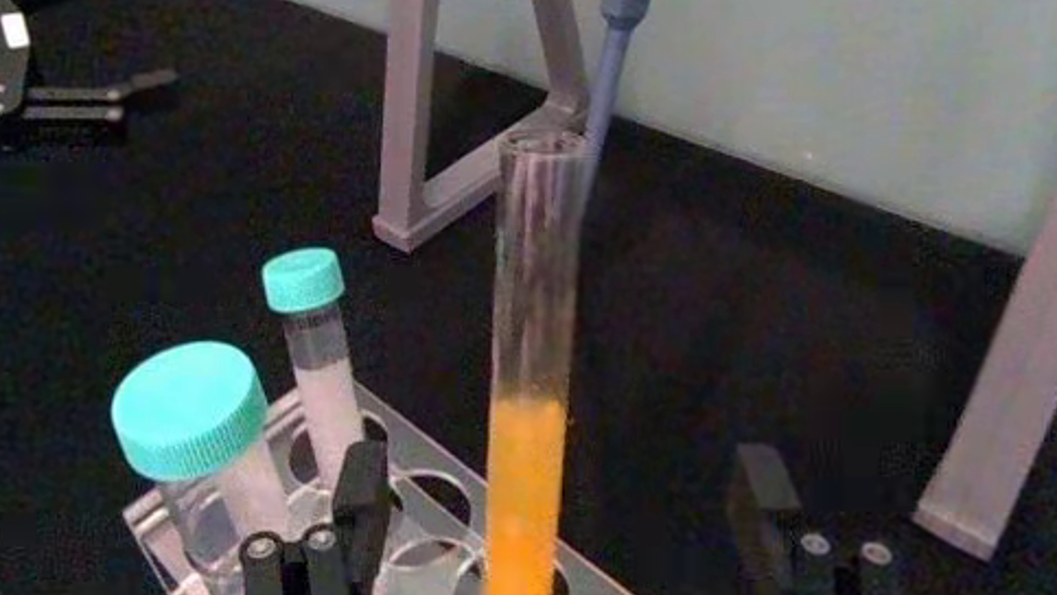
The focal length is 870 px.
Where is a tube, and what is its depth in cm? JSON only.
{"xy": [539, 162], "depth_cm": 17.6}
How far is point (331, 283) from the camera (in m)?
0.241
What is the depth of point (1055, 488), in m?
0.313
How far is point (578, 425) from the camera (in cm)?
34.8
